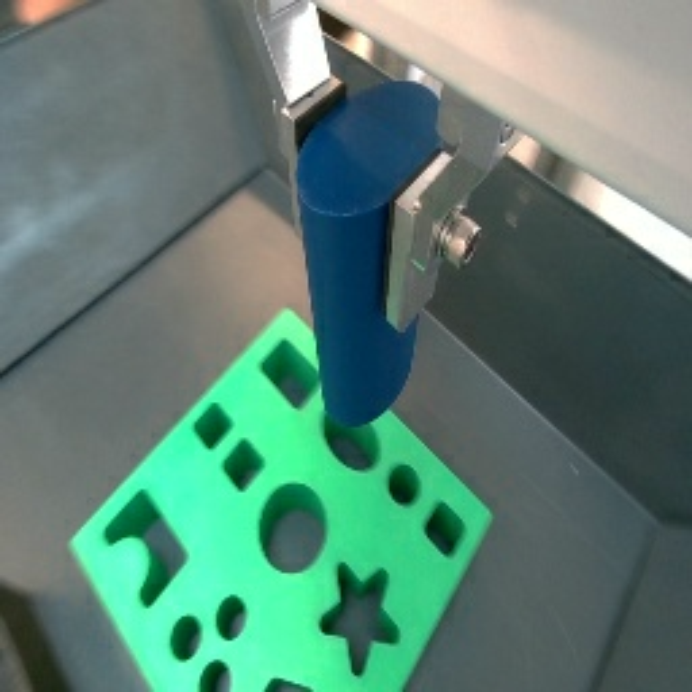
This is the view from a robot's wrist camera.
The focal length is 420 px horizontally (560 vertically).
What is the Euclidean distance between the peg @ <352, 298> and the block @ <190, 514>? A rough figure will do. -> About 25 cm apart.
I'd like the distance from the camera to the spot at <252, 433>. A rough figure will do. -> Around 36 cm.
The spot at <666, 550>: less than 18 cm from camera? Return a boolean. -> False
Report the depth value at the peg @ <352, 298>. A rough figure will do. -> Estimated at 13 cm.
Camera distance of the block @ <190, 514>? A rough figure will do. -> 33 cm or so.
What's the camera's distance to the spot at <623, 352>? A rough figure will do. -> Roughly 33 cm from the viewpoint.
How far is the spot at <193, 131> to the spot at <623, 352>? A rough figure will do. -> Straight line: 47 cm.
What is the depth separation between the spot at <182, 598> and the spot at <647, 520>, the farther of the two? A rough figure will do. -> The spot at <647, 520> is farther by 8 cm.
